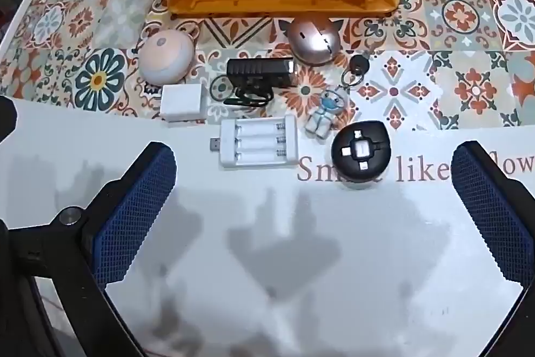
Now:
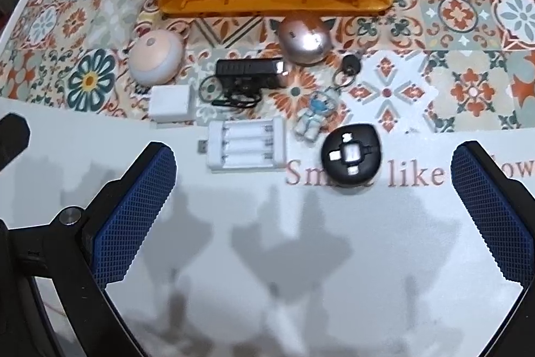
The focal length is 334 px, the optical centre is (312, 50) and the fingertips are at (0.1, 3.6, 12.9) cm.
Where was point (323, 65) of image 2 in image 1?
[332, 64]
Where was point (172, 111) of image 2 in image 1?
[184, 109]
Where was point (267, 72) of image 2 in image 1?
[278, 71]
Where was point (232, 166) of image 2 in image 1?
[245, 163]
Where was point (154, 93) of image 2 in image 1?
[165, 92]
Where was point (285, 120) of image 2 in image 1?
[296, 118]
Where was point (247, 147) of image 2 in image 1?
[260, 145]
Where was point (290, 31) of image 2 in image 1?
[300, 32]
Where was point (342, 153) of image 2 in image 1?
[353, 150]
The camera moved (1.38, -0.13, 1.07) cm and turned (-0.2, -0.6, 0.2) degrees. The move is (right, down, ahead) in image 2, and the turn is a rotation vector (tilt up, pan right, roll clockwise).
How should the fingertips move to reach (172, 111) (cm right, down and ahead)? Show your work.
In image 1: (184, 109)
Lens distortion: too large to triangulate
Depth ≈ 31.2 cm
Right of the camera ≈ -14.1 cm
Down from the camera ≈ 6.1 cm
Offset = (right, down, depth) - fingertips = (-14.1, 6.1, 31.2) - (0.1, 3.6, 12.9) = (-14.2, 2.5, 18.3) cm
Between the fingers? no
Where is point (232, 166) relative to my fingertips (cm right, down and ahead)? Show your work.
In image 1: (245, 163)
Lens distortion: too large to triangulate
Depth ≈ 29.4 cm
Right of the camera ≈ -7.6 cm
Down from the camera ≈ 10.9 cm
Offset = (right, down, depth) - fingertips = (-7.6, 10.9, 29.4) - (0.1, 3.6, 12.9) = (-7.7, 7.3, 16.5) cm
Between the fingers? no
